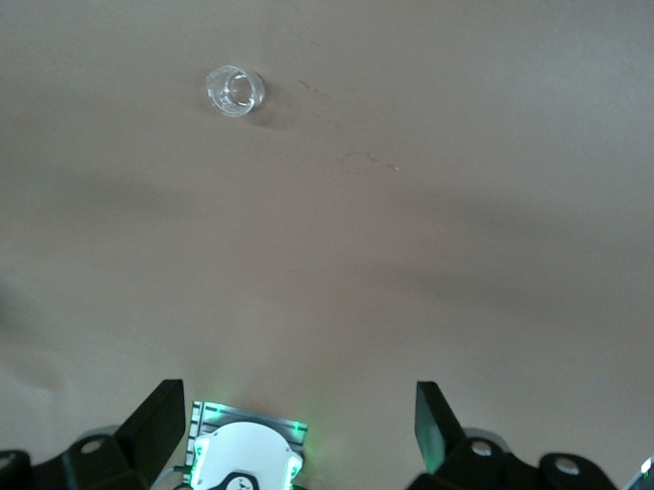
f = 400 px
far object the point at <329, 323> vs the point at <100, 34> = point at <329, 323>
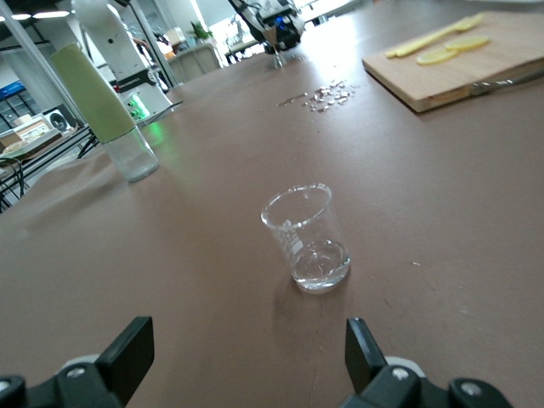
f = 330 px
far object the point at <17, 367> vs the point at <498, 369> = point at <17, 367>
